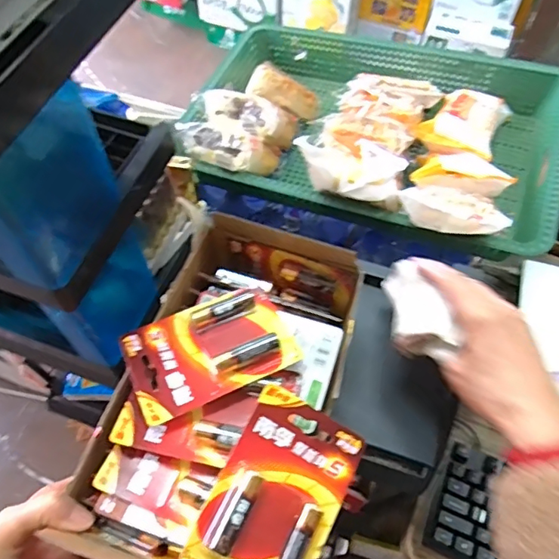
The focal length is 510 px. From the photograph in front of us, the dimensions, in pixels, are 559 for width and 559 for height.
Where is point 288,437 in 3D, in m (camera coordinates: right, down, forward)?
(0.006, 0.104, 0.338)

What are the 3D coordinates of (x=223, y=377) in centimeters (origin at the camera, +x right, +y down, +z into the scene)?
(-3.9, 6.9, 36.2)

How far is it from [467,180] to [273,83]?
320 mm

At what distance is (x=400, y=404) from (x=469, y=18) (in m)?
1.555

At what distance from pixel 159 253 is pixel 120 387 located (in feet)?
0.478

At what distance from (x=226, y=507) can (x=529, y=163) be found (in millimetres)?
686

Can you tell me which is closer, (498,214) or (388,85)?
(498,214)

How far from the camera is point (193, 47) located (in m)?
1.935

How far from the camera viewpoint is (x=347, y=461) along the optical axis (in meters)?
0.347

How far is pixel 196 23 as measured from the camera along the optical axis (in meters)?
2.088

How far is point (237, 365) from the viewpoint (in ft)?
1.192

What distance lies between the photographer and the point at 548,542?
0.921 feet

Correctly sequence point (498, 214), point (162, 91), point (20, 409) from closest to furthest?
point (498, 214) → point (20, 409) → point (162, 91)

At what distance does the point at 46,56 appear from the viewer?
262 millimetres

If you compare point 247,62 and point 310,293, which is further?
point 247,62

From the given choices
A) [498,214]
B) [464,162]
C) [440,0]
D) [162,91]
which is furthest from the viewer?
[162,91]

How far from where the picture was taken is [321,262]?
434mm

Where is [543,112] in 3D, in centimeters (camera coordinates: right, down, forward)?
(40.4, -25.5, 78.6)

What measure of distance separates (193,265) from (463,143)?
1.462 feet

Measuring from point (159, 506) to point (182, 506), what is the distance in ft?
0.050

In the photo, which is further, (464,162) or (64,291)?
(464,162)

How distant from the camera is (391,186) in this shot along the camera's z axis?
24.26 inches

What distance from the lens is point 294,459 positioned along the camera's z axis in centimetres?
33.9
